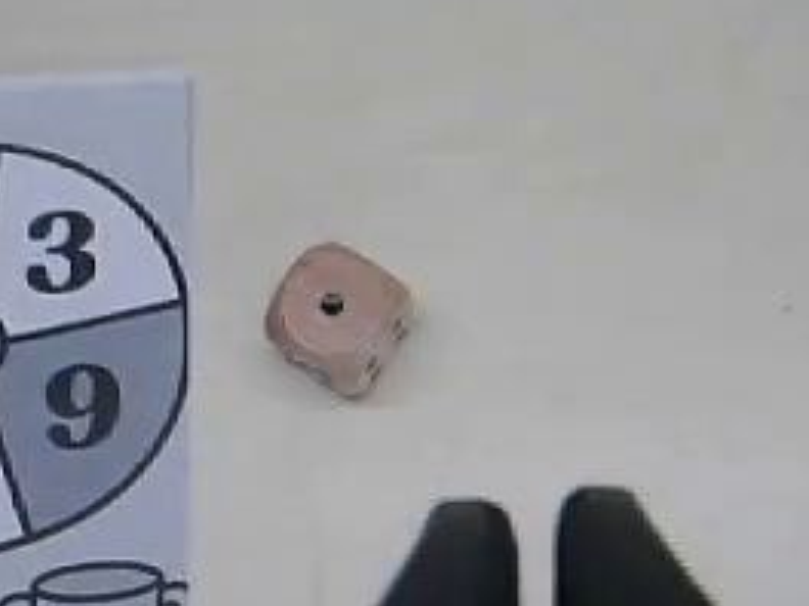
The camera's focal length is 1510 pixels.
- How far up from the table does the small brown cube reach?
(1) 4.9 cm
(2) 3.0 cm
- (2) 3.0 cm
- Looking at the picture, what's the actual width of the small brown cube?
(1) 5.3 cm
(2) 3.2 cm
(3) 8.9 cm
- (2) 3.2 cm
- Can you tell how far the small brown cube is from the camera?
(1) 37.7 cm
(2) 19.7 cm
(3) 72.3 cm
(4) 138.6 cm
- (1) 37.7 cm
